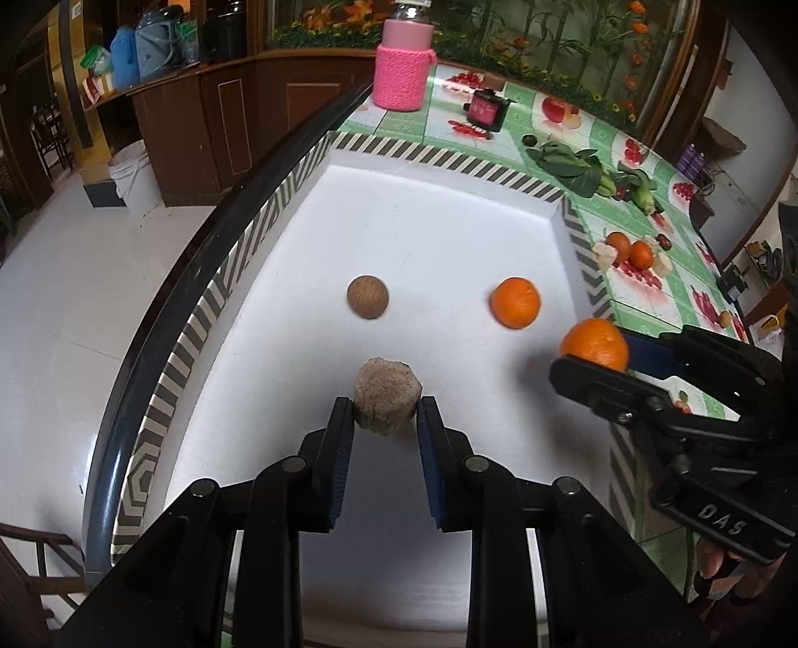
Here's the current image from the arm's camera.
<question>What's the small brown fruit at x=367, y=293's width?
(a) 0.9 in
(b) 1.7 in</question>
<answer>a</answer>
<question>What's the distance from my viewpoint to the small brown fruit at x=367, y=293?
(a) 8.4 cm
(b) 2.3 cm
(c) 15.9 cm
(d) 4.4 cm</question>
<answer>c</answer>
